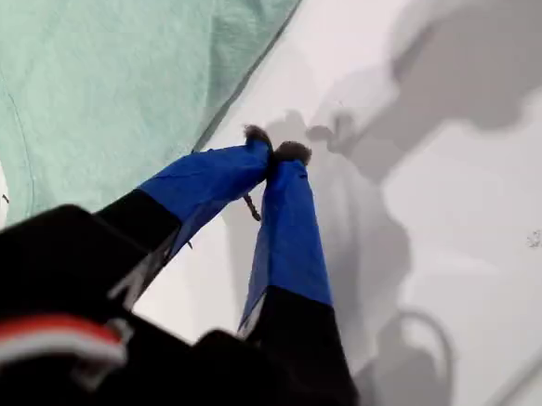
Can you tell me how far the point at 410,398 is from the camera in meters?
0.20

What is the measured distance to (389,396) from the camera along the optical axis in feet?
0.66

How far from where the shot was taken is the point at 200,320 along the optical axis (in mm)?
240

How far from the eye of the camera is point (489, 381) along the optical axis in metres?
0.18

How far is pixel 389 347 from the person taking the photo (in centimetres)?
19.7

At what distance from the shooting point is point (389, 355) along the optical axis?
0.20m

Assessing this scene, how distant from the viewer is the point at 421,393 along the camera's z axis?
0.632 ft

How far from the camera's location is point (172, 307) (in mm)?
247

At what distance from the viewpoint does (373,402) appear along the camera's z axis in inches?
8.03
